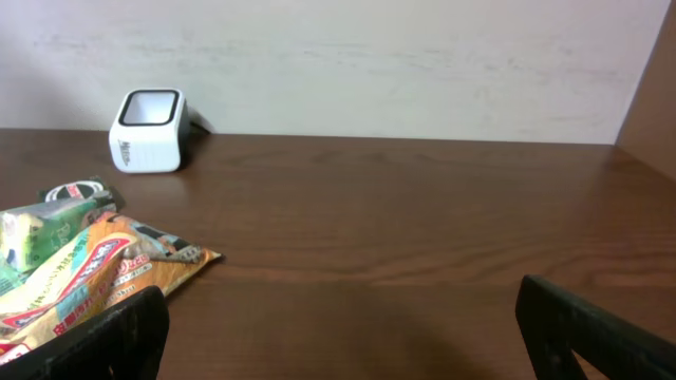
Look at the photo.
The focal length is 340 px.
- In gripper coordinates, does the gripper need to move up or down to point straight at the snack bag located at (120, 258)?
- down
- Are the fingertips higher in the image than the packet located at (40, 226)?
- no
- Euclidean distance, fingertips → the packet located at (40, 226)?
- 33.1 cm
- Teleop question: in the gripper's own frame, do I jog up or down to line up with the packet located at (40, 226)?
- down
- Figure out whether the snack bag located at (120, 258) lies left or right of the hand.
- left
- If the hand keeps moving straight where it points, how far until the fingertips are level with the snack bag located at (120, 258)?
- 15.7 cm
